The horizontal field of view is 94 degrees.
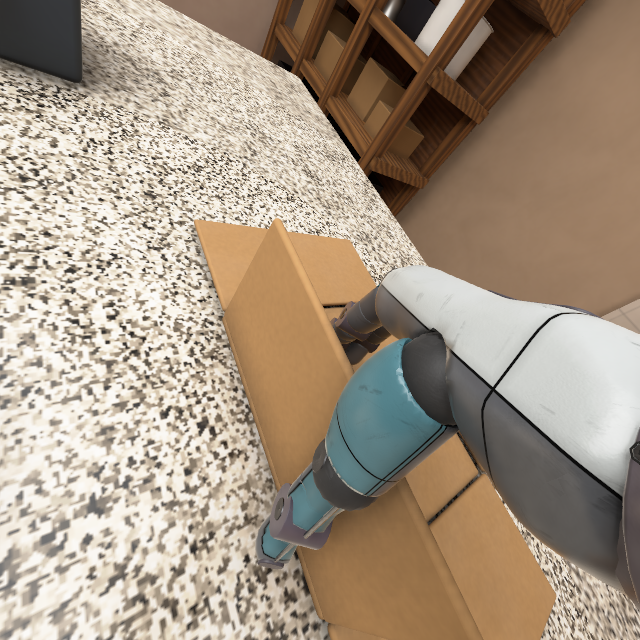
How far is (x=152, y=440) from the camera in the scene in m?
0.19

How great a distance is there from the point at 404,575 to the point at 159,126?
1.579 feet

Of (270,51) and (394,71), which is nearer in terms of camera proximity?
(394,71)

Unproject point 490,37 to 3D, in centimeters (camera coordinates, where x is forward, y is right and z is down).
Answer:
(166.2, 95.1, -157.5)

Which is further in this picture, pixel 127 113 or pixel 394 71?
pixel 394 71

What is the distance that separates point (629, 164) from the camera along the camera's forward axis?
147.9 centimetres

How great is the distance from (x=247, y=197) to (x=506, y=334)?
371 mm

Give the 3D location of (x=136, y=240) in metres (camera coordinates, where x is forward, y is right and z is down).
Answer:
(0.260, -0.160, -0.069)

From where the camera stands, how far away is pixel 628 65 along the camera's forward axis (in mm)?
1456

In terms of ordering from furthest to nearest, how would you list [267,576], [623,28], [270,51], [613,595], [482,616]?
[270,51] → [623,28] → [613,595] → [482,616] → [267,576]

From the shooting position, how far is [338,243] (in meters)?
0.41

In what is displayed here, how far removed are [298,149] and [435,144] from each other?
1819mm

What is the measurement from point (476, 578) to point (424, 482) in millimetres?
74

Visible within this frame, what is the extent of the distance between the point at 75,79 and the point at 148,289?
28.1 centimetres

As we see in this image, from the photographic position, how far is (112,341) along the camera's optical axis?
8.11 inches

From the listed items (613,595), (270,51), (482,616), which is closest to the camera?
(482,616)

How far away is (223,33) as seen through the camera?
7.813ft

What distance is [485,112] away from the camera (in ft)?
5.61

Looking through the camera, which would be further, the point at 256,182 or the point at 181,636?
the point at 256,182

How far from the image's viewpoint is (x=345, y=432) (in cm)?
10.6

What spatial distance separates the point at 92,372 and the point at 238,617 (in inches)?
6.53

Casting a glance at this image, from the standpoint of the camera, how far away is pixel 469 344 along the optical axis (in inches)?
3.26

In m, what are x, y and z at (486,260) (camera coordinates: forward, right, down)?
(2.016, 1.126, -0.403)
